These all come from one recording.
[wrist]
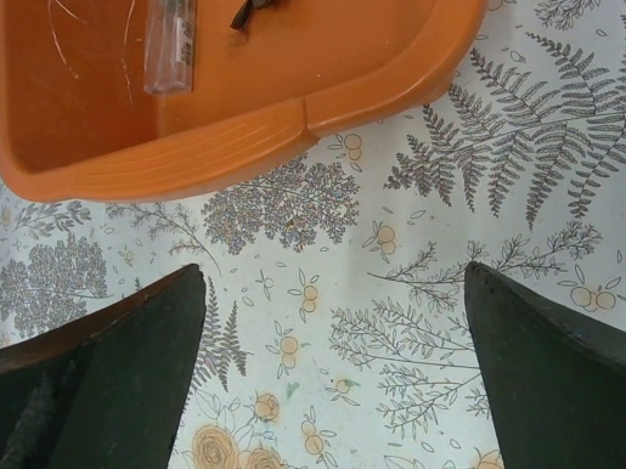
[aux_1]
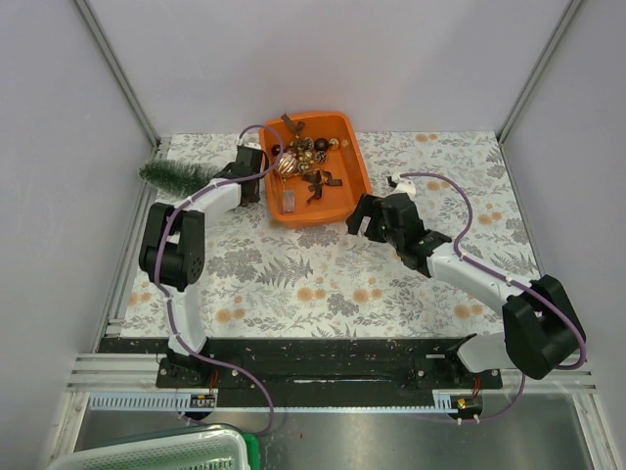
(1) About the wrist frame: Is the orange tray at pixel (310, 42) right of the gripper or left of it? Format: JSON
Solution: {"estimate": "left"}
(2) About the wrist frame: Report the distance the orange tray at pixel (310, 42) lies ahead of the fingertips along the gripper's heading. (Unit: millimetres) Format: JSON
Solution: {"estimate_mm": 196}
